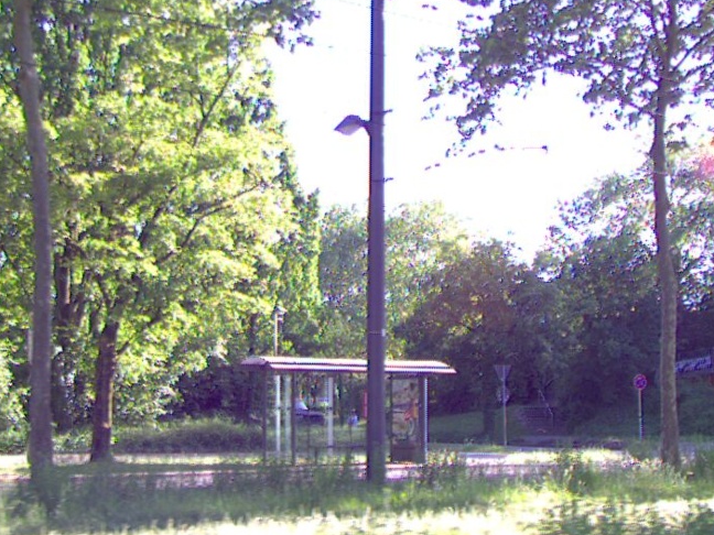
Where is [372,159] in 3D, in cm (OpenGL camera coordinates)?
(23, 168, -1820)

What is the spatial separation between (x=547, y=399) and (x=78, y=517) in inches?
2112

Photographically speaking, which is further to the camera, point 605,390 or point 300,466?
point 605,390

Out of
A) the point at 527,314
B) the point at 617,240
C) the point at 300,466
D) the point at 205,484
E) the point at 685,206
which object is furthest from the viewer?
the point at 685,206

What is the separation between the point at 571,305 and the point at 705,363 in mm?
11587

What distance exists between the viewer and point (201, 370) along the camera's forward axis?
137ft

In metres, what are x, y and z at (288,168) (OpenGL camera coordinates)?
(-2.63, 3.49, -41.04)

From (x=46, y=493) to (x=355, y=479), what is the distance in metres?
5.65

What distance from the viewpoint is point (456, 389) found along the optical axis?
6704cm

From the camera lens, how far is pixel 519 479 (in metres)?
16.2

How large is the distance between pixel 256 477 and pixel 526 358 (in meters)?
40.8

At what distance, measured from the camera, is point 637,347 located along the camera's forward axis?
59552 mm

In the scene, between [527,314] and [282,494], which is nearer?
[282,494]

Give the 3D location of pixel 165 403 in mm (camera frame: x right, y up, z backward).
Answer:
(-6787, -4653, -37818)

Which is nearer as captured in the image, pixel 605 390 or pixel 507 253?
pixel 507 253

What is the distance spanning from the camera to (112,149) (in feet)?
89.5

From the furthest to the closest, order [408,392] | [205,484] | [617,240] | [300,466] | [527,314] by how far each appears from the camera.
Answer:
[617,240] → [527,314] → [408,392] → [300,466] → [205,484]

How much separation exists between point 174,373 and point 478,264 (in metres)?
17.7

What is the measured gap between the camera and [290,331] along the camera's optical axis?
41107 millimetres

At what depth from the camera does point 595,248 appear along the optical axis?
208 ft

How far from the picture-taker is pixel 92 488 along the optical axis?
12.8m

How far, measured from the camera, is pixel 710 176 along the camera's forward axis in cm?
6736

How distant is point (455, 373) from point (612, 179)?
21.5 meters
